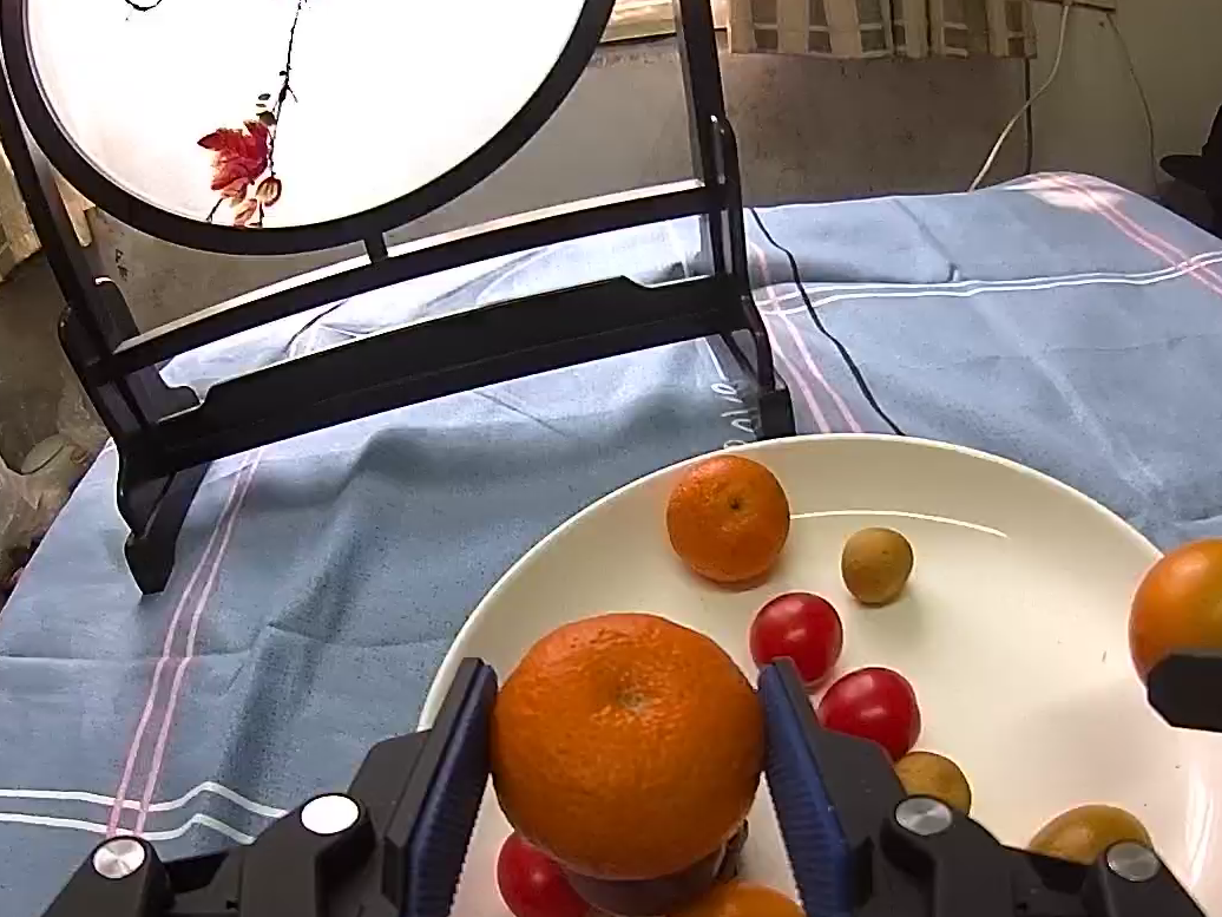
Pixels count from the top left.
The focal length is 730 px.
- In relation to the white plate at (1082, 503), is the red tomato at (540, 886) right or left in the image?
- left
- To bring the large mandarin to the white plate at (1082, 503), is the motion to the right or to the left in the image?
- right
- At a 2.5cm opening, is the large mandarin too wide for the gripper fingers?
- yes
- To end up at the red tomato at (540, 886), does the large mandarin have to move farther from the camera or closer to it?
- farther
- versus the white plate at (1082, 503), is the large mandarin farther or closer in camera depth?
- closer
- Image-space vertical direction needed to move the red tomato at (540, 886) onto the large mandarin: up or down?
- up
